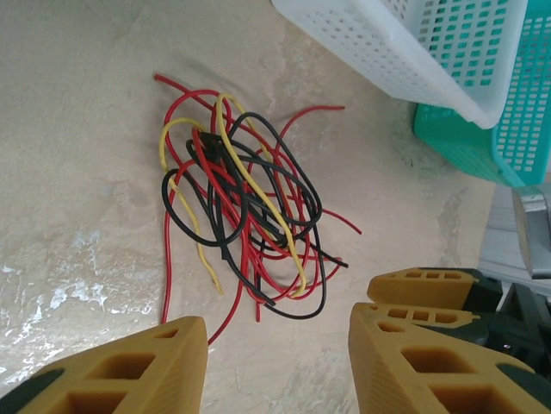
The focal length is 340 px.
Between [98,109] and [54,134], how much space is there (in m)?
0.028

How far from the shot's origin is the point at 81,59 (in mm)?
184

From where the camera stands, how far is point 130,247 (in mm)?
216

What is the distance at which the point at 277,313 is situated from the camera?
306 millimetres

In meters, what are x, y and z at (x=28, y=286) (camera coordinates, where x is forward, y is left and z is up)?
(0.182, 0.133, -0.045)

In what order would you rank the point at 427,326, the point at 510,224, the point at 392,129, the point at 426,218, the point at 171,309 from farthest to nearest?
the point at 510,224, the point at 426,218, the point at 392,129, the point at 171,309, the point at 427,326

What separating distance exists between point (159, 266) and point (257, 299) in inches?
3.75

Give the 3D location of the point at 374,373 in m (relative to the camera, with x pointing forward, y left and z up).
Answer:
(0.072, -0.022, -0.036)

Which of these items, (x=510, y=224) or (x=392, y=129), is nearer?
(x=392, y=129)

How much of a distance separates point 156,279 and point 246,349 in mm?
114

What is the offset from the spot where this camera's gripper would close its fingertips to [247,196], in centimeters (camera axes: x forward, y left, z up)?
(10.8, 1.5, 3.9)

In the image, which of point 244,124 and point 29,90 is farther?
point 244,124

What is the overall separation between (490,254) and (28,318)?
820mm

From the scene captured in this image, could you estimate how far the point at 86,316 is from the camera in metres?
0.203

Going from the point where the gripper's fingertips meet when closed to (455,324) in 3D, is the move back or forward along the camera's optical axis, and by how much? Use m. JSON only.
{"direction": "forward", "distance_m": 0.064}

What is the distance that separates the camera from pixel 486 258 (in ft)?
2.398

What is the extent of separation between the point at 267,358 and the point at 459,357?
0.899 ft

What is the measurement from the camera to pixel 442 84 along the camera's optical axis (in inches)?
9.46

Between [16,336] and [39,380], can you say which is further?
[16,336]

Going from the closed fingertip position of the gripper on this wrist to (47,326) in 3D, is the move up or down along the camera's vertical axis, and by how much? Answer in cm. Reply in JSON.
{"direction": "down", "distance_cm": 3.5}

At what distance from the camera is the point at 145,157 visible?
21.4 centimetres

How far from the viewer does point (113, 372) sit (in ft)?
0.234

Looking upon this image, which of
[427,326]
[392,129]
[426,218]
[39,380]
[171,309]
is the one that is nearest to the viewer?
[39,380]

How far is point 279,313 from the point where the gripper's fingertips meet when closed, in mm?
223

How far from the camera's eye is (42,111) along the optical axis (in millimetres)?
176

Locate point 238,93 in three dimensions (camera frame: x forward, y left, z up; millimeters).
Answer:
(254, 26, 84)

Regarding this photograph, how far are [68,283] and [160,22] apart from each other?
168 millimetres
